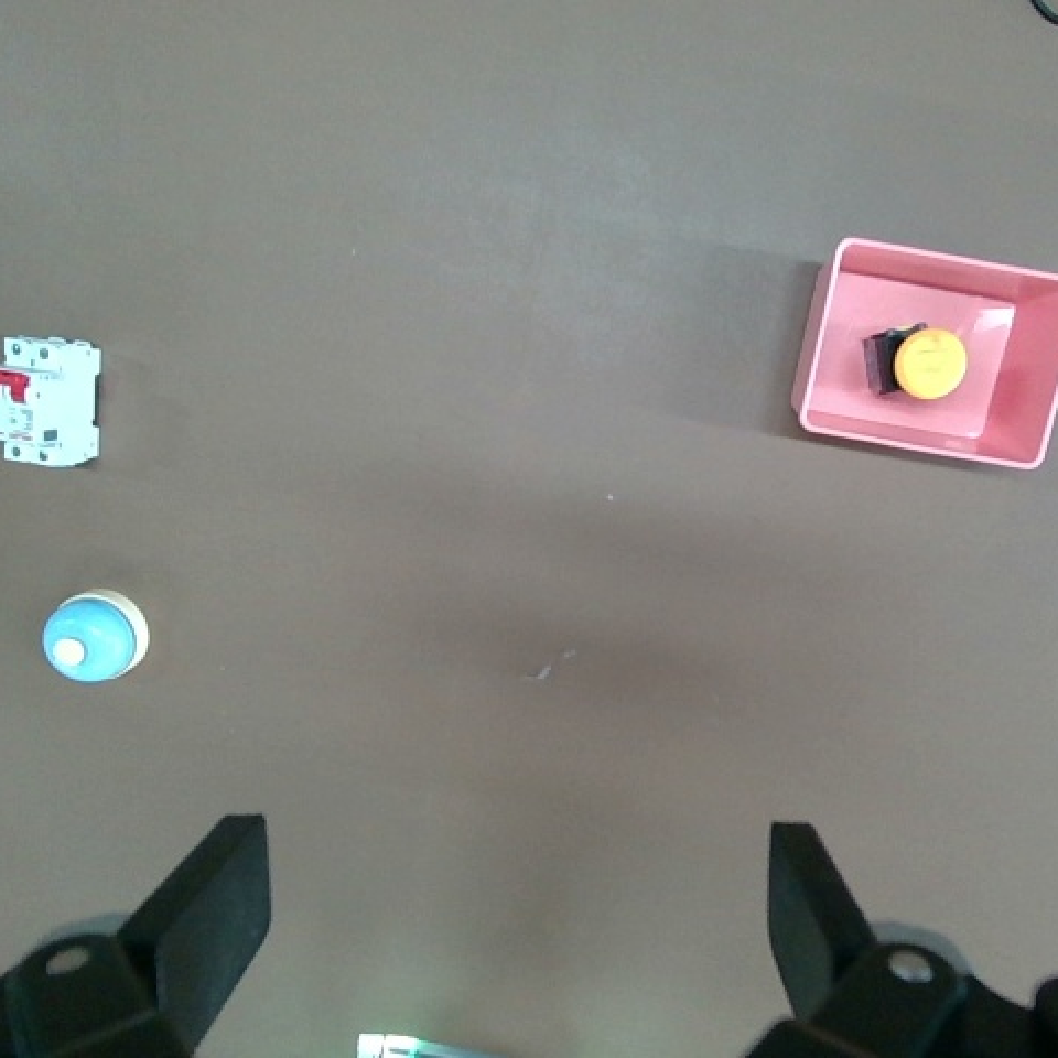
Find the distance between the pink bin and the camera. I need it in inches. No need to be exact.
Along the camera's viewing axis, the pink bin is 21 inches out.
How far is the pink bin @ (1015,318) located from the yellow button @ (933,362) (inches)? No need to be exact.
The direct distance between the pink bin @ (1015,318) and the yellow button @ (933,362) works out to 4 inches.
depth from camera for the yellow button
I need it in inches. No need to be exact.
The distance from the camera to the yellow button is 18 inches.
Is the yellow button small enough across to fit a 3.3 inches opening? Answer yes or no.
yes
